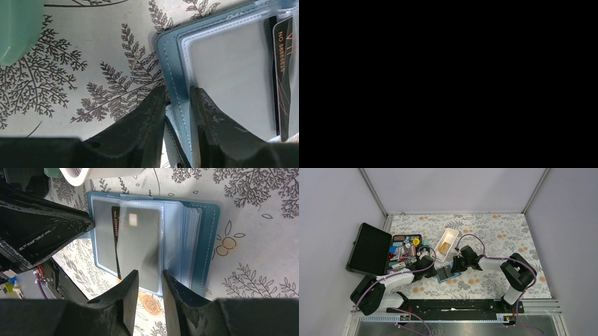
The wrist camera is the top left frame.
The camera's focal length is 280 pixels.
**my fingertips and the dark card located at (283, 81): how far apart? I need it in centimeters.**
Around 6.7 centimeters to the dark card located at (283, 81).

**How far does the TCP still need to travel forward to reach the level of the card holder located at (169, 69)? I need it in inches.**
0.3 inches.

